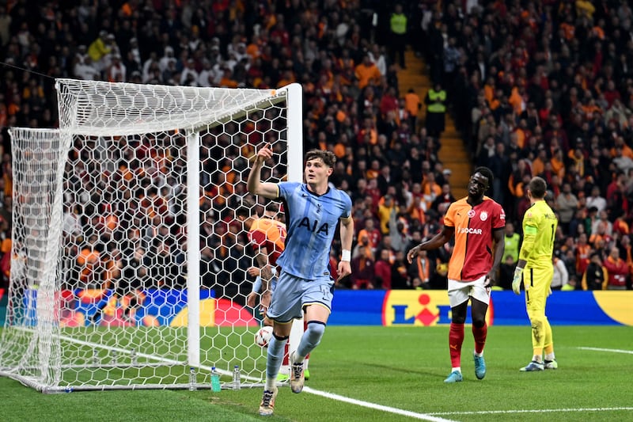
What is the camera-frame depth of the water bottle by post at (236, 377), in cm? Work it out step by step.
Opposite edges: (236, 365), (236, 389)
True size parallel to the image plane: about 22.4 cm
Size in the image = 389 - 365 = 24 px
Focal length: about 1990 px
Distance = focal length * true size / size in the image = 1990 * 22.4 / 24 = 1857.3 cm
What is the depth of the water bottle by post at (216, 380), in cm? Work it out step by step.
Opposite edges: (214, 367), (216, 392)
True size parallel to the image plane: about 22.6 cm
Size in the image = sqrt((216 - 214)^2 + (392 - 367)^2) = 25 px
Distance = focal length * true size / size in the image = 1990 * 22.6 / 25 = 1799.0 cm
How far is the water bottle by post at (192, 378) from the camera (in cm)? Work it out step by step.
Opposite edges: (192, 367), (192, 390)
True size parallel to the image plane: about 21.3 cm
Size in the image = 390 - 367 = 23 px
Distance = focal length * true size / size in the image = 1990 * 21.3 / 23 = 1842.9 cm
